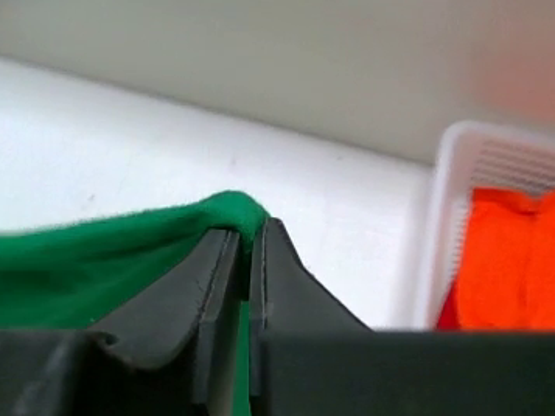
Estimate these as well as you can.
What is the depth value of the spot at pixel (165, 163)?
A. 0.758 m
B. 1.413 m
A
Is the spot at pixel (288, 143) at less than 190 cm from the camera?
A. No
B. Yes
B
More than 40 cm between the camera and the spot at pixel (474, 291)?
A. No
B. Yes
B
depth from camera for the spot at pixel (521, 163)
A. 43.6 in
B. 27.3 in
B
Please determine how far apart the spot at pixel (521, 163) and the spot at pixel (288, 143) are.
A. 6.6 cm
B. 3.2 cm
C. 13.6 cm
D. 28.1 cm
D
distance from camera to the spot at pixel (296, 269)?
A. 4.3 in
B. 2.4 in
A
